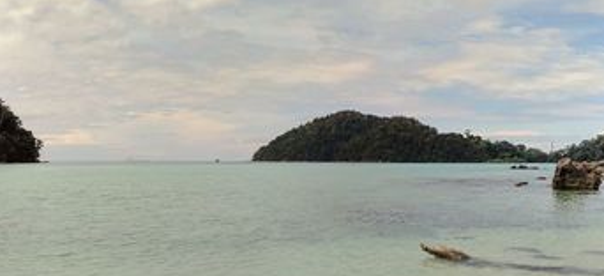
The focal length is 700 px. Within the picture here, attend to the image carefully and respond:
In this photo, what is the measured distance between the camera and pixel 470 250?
2193 centimetres

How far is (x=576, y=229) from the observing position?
28.4 m

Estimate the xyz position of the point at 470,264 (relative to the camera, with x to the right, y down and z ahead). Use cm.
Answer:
(454, 339, 1852)

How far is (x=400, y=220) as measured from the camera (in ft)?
110

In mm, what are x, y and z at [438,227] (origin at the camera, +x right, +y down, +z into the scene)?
(5970, 3880, 30071)

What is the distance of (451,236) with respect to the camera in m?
26.6

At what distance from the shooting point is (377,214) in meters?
36.5

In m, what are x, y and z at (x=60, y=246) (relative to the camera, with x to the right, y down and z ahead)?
(-7.77, 3.51, 22.78)

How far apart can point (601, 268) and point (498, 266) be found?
8.61 ft

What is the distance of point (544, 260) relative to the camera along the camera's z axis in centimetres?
1924

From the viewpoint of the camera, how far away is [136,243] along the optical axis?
23561mm

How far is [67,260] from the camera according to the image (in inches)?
768

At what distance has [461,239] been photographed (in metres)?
25.2
